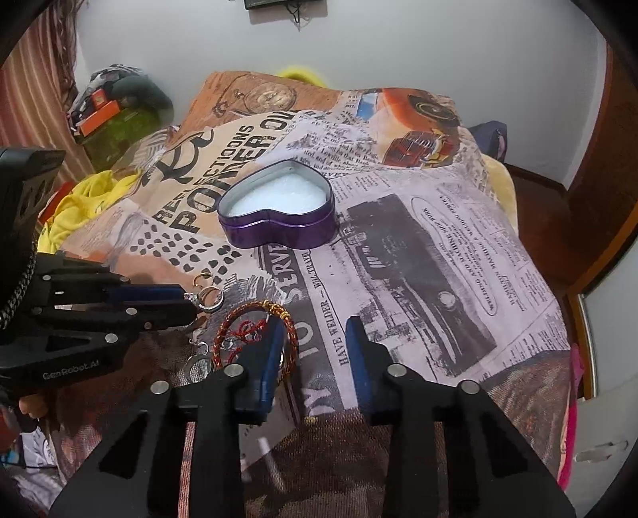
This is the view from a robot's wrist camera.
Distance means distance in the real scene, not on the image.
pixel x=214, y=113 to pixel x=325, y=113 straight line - 289 millimetres
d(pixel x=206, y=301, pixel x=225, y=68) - 1528 millimetres
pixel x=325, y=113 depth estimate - 403 millimetres
